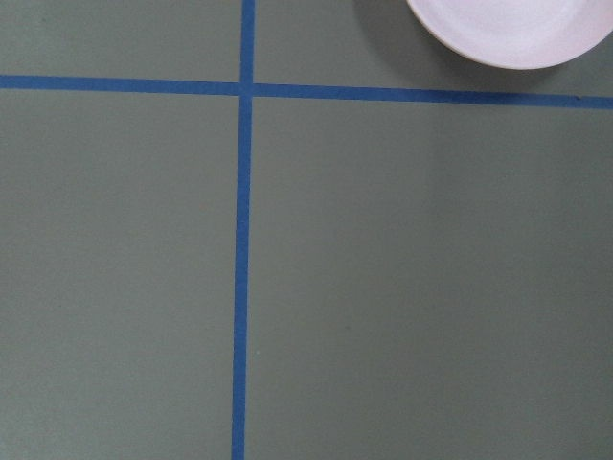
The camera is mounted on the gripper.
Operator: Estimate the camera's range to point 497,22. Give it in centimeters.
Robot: approx. 34.9 centimeters
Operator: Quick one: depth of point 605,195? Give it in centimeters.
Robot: approx. 36.3 centimeters
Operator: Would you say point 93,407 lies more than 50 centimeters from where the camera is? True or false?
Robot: false
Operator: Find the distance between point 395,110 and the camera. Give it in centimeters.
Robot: approx. 35.0 centimeters
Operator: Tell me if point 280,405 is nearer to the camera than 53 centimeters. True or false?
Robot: true
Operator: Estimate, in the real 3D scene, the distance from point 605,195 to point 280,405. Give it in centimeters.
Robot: approx. 31.4 centimeters
